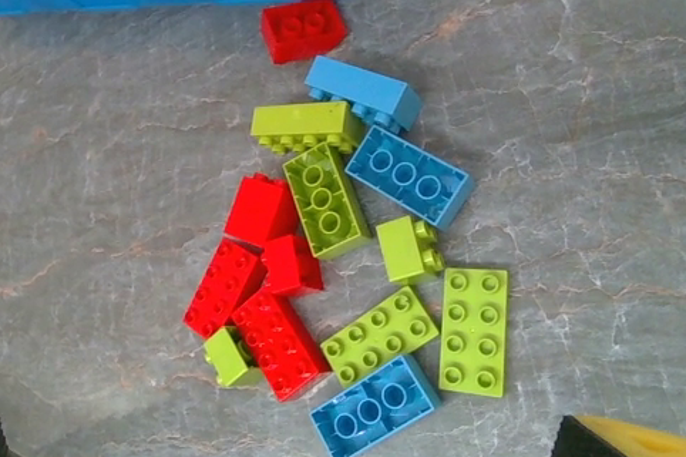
Filling the blank in 'the lime brick at (474,318) is to the ___ of the red block at (301,30)', which word makes it false, left or right?
Answer: Left
If you walked around to the far side and faced the camera, would the red block at (301,30) be on your left or right relative to the lime brick at (474,318)?
Answer: Right
If I rotate the picture 270 degrees clockwise, is the gripper below or above the blue brick at (394,396)?
Answer: Below
